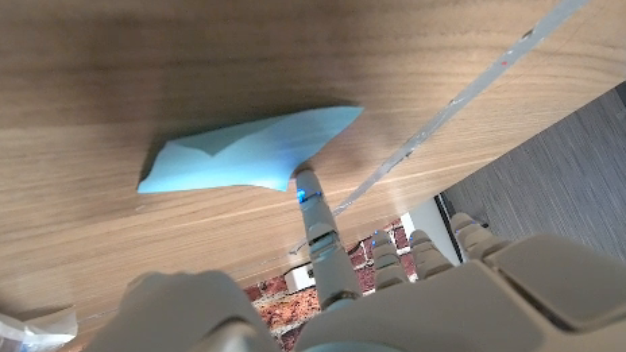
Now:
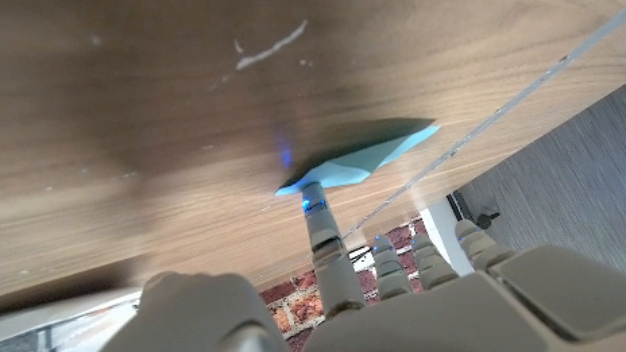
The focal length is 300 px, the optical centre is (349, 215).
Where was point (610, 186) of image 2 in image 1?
[599, 202]
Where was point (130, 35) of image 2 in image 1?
out of view
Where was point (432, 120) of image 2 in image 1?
[350, 103]
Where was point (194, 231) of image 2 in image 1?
[27, 233]
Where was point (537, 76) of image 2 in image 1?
[495, 56]
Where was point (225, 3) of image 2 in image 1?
out of view
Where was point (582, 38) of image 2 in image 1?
[549, 2]
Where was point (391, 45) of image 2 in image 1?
out of view
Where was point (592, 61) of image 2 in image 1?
[570, 46]
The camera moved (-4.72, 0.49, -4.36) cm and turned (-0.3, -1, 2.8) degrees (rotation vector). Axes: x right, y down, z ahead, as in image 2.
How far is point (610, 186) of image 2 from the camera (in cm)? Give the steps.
In image 1: (599, 202)
Lens distortion: small
Without the rotation = (599, 202) rotated by (0.3, 1, -2.8) degrees = (607, 188)
Parallax in x = 607 - 610 = -3 px, too small to triangulate
Estimated depth ≈ 125.9 cm
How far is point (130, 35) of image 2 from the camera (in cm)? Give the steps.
In image 1: out of view, so can't triangulate
Estimated depth ≈ 6.3 cm
